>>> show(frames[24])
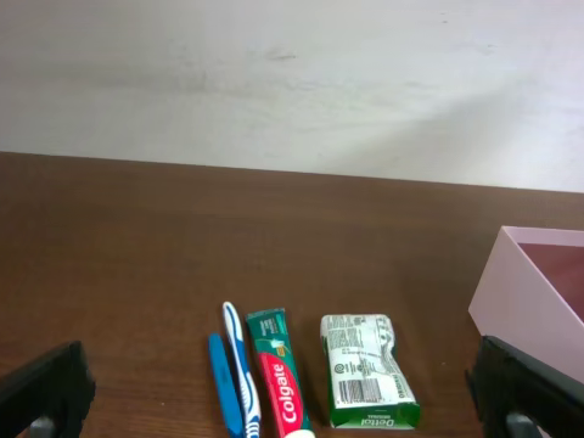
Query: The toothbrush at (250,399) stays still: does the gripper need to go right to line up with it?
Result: no
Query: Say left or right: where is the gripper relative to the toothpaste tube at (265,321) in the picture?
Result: right
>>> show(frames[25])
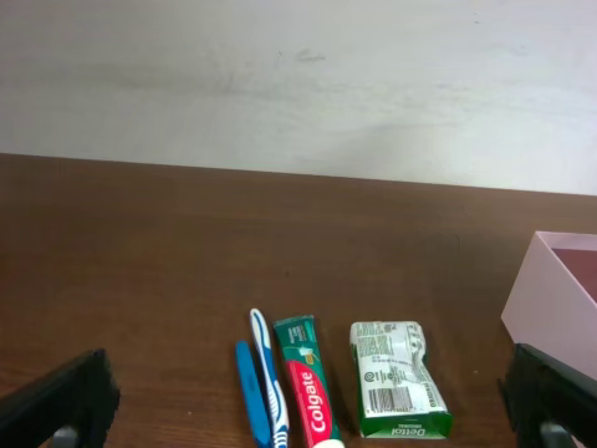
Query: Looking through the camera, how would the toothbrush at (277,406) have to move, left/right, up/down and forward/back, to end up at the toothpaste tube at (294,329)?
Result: 7 mm right / 34 mm up / 65 mm forward
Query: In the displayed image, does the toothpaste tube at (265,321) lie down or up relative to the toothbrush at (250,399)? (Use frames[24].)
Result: up
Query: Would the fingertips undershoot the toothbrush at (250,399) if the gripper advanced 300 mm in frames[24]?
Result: no
